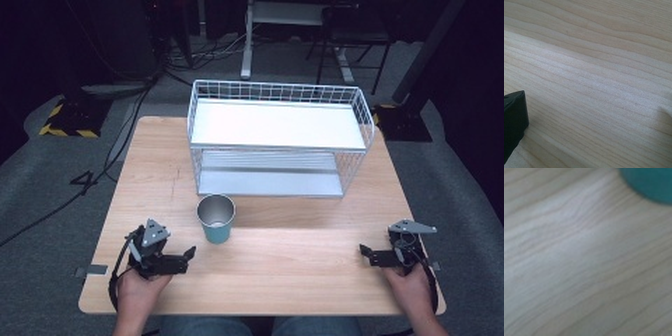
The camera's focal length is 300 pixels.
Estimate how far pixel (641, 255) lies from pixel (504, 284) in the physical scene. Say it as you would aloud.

Seven centimetres.

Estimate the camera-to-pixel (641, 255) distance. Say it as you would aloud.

Sixteen centimetres.

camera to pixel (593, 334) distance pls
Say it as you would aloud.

Fourteen centimetres.

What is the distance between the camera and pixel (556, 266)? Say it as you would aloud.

Fifteen centimetres.

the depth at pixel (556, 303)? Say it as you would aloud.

Fourteen centimetres.

